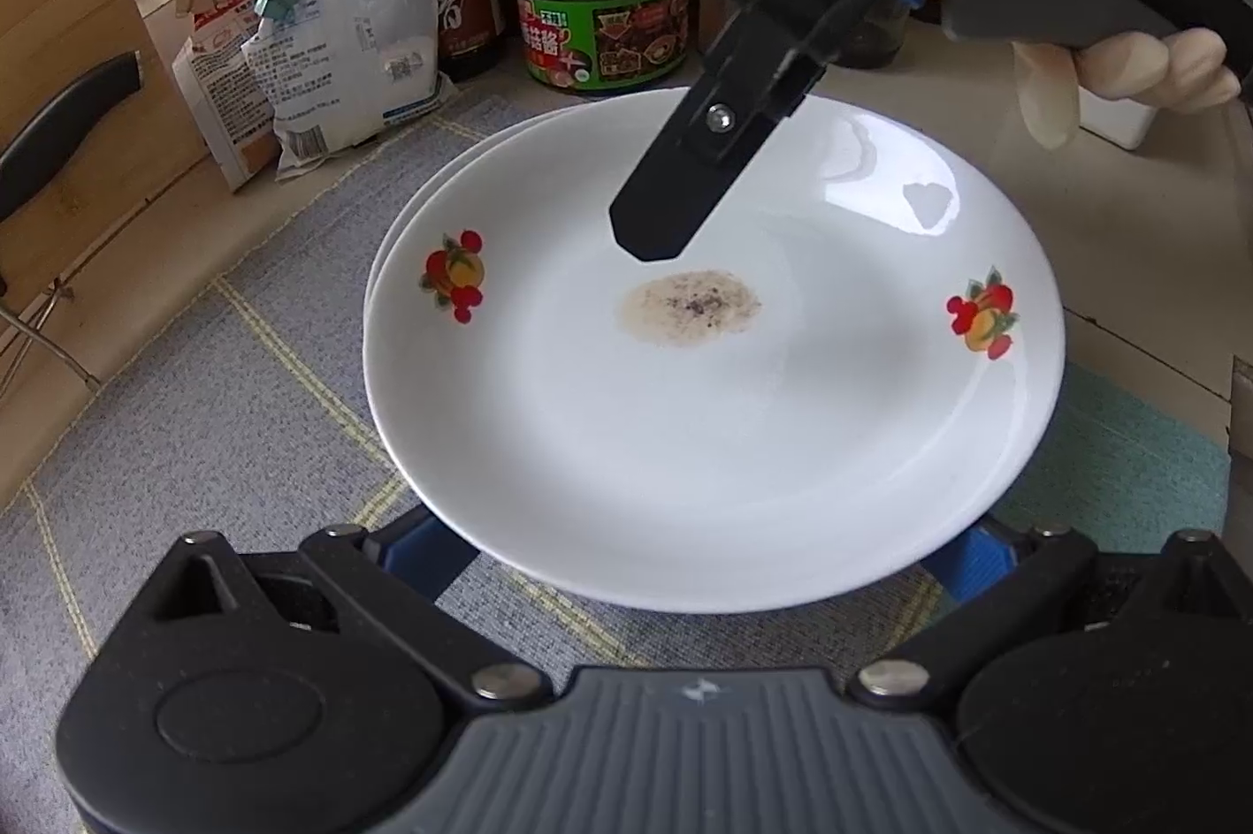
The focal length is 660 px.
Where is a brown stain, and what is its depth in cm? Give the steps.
Position in the image: (685, 309)
Opposite edges: (619, 320), (757, 297)
Span in the image = √((757 - 619)² + (320 - 297)²) = 140 px
Physical span ≈ 3.9 cm
Depth = focal length × physical span / span in the image = 660 × 3.9 / 140 = 18.4 cm
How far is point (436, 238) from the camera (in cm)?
17.2
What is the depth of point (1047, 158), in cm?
31.5
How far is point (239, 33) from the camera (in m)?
0.264
